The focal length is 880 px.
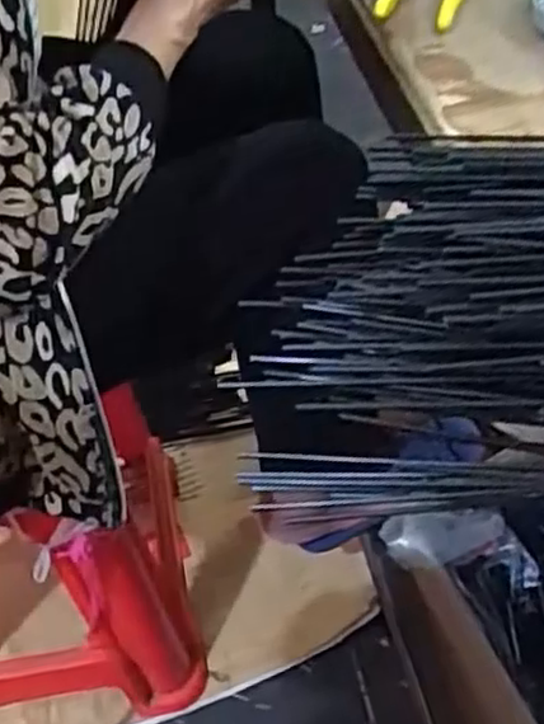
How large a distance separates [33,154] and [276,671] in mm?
721

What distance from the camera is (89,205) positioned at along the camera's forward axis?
55.4 cm

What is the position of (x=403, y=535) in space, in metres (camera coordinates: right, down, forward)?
(0.137, 0.180, 0.900)

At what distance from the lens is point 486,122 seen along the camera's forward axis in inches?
19.86

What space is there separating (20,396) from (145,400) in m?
0.658

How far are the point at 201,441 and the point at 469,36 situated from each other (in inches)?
31.57

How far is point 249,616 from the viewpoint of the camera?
1085mm

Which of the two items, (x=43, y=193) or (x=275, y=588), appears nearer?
(x=43, y=193)

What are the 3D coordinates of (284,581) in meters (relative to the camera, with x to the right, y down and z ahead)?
(0.015, 0.280, 1.103)

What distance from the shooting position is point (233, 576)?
1122 millimetres

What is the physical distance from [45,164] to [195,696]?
712 millimetres

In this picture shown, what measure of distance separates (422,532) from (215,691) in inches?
12.97

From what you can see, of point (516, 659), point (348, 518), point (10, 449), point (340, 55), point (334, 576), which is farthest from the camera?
point (340, 55)

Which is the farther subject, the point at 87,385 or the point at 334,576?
the point at 334,576

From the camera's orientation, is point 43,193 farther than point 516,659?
No

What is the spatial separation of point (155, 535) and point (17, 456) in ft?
1.557

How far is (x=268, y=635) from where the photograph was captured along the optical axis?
1056 mm

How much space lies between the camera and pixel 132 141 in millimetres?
571

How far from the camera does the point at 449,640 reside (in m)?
0.873

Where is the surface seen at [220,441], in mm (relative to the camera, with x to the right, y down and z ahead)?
(-74, 115, 1261)

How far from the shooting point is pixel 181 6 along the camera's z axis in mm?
615

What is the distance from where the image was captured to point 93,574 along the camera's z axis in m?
0.846

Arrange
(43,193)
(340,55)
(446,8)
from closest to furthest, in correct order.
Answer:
1. (43,193)
2. (446,8)
3. (340,55)
